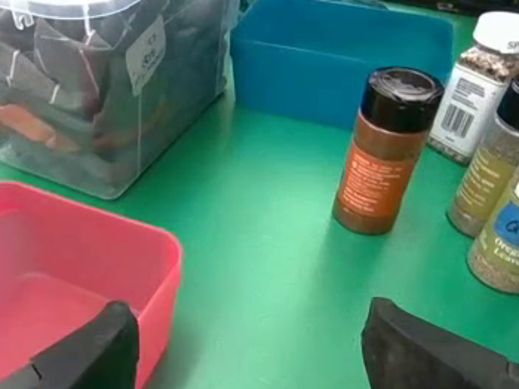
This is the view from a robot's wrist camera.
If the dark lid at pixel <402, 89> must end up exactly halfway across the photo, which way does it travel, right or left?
left
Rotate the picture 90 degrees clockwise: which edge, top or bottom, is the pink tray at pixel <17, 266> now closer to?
top
